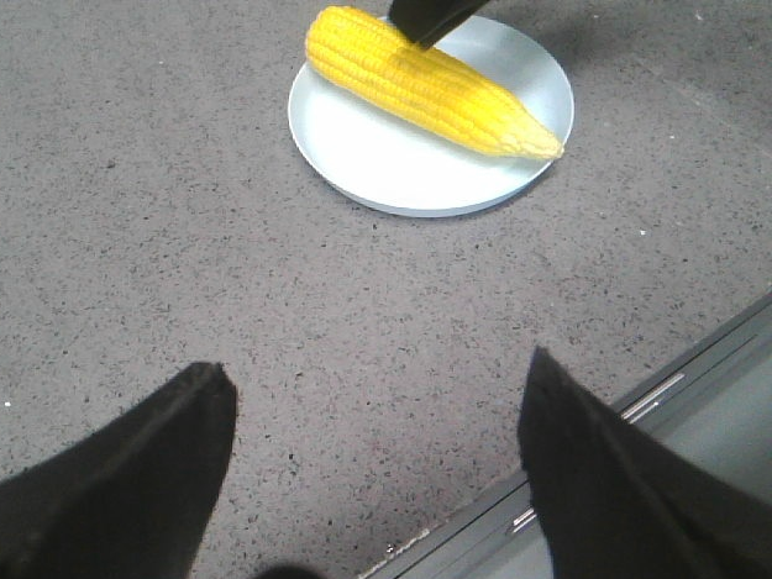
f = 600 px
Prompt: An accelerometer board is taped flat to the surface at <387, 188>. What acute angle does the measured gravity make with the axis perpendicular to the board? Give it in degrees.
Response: 6°

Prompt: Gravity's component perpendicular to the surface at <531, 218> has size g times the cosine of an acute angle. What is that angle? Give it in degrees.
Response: 0°

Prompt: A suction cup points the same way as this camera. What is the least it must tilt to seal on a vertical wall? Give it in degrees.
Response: 59°

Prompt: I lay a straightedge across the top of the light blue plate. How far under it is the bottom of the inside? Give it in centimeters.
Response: 1.5 cm

